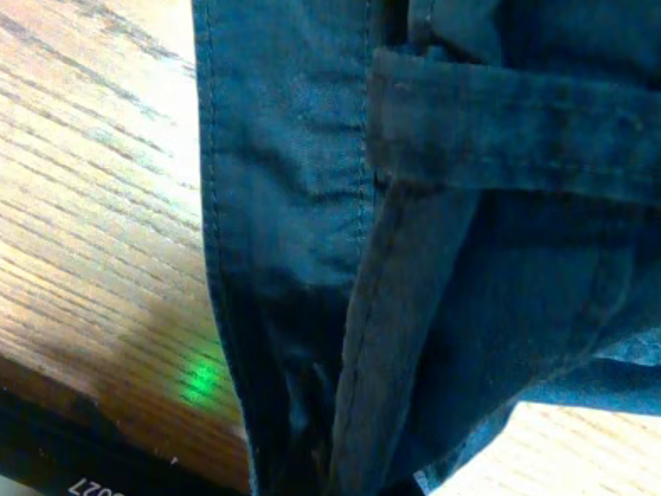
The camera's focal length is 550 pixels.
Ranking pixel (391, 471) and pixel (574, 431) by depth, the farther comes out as pixel (574, 431).
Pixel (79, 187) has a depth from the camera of fifteen centimetres.
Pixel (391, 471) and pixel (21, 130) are thirteen centimetres apart.
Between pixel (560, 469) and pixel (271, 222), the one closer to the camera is pixel (271, 222).
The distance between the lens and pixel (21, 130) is fourteen centimetres.
